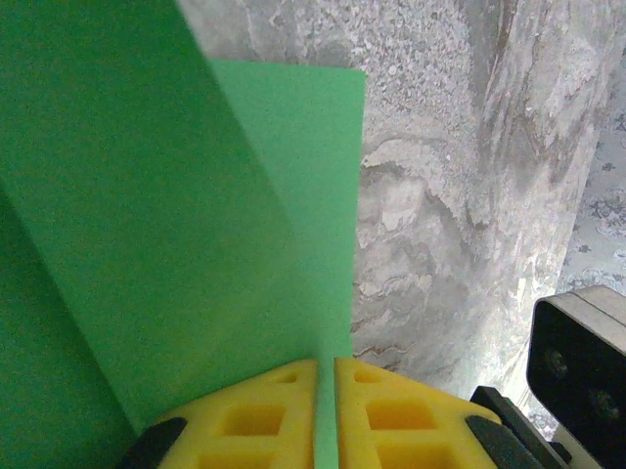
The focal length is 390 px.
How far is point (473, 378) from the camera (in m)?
0.255
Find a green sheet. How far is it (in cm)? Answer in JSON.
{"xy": [186, 205], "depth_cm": 5.7}
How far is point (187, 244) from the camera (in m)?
0.059
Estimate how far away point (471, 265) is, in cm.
18.5
